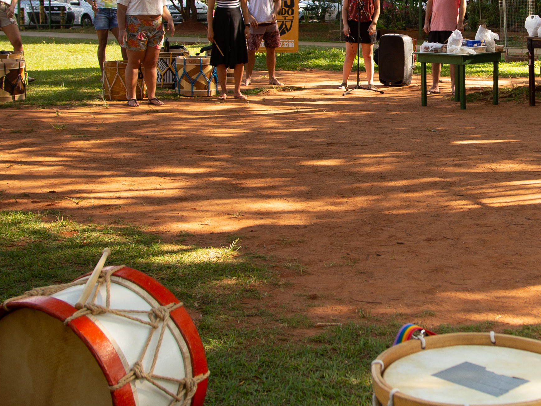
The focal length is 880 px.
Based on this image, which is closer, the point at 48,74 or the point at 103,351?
the point at 103,351

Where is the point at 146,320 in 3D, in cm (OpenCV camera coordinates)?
(-43, 41, 310)

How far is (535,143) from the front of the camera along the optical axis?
9202 mm

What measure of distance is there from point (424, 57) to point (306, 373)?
8.29 m

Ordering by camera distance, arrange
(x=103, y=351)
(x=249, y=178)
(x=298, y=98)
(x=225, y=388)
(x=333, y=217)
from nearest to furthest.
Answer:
1. (x=103, y=351)
2. (x=225, y=388)
3. (x=333, y=217)
4. (x=249, y=178)
5. (x=298, y=98)

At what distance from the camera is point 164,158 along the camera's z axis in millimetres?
8882

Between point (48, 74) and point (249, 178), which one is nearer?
point (249, 178)

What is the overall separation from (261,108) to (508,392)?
9916 millimetres

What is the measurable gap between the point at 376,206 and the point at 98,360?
430cm

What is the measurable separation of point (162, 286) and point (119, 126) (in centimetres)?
757

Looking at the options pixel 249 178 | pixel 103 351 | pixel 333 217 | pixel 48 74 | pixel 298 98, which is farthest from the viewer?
pixel 48 74

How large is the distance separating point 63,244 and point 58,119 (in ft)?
18.4

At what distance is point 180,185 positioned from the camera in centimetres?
779

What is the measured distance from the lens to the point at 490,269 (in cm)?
531

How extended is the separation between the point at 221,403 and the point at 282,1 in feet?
49.2

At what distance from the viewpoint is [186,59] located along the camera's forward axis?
44.5 ft

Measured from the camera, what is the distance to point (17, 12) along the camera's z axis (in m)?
27.7

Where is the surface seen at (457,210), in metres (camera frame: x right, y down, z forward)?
(1.45, 0.06, 6.69)

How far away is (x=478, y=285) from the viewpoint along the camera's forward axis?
16.5 ft

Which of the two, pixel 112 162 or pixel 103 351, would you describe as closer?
pixel 103 351

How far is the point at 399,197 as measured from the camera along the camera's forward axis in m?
7.19

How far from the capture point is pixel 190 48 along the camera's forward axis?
18.5m

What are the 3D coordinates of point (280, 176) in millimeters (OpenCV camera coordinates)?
(95, -248, 8118)
